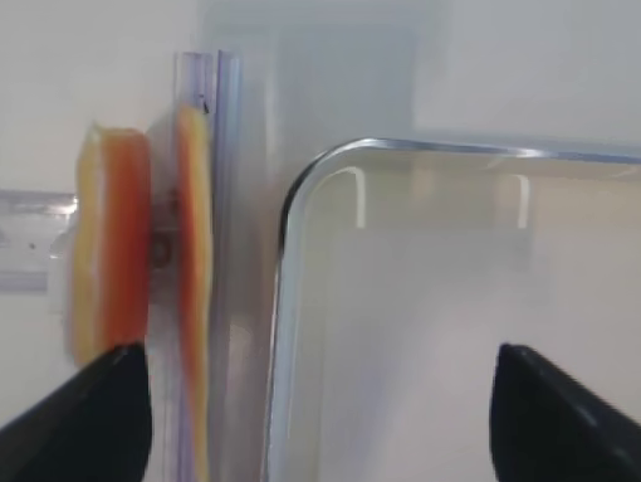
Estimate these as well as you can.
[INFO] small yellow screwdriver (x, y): not in the image
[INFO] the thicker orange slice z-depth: 134 millimetres
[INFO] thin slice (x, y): (196, 317)
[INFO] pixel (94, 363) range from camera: 107 millimetres
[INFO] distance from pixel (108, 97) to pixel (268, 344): 106 millimetres
